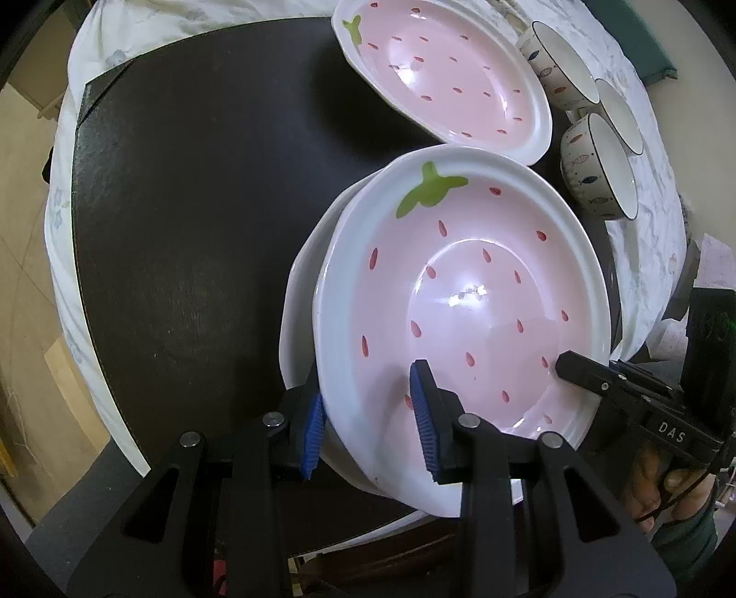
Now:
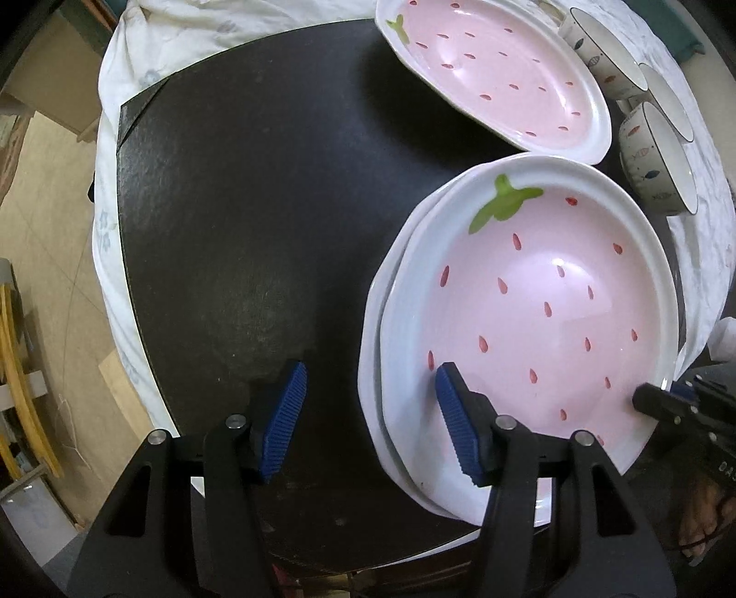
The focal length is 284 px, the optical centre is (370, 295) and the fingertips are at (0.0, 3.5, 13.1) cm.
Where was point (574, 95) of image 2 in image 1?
[518, 102]
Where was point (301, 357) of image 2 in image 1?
[230, 335]
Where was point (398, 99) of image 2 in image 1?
[340, 96]
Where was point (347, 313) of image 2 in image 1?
[274, 294]
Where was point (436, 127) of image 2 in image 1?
[373, 124]
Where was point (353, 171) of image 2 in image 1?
[290, 162]
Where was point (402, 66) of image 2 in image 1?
[347, 65]
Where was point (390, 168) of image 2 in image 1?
[325, 161]
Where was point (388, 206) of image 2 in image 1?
[321, 197]
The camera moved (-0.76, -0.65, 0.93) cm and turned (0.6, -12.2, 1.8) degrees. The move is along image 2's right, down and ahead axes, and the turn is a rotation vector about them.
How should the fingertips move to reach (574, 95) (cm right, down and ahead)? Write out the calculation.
In image 1: (518, 102)
Lens distortion: too large to triangulate
Depth ~ 14.6 cm
Right of the camera ~ 17.3 cm
Down from the camera ~ -16.9 cm
From the fingertips = (right, down, depth) - fingertips = (17.3, -16.9, 14.6) - (0.0, 3.5, 13.1) = (17.3, -20.4, 1.5) cm
If I closed now, would that point be between the fingertips? no
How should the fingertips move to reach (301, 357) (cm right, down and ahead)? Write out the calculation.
In image 1: (230, 335)
Lens distortion: too large to triangulate
Depth ~ 13.6 cm
Right of the camera = (x - centre x) * depth / focal length = (301 - 370) * 13.6 / 284 = -3.3 cm
Down from the camera = (y - centre y) * depth / focal length = (357 - 295) * 13.6 / 284 = 3.0 cm
From the fingertips = (right, down, depth) - fingertips = (-3.3, 3.0, 13.6) - (0.0, 3.5, 13.1) = (-3.3, -0.5, 0.5) cm
If I closed now, would that point be between the fingertips? maybe
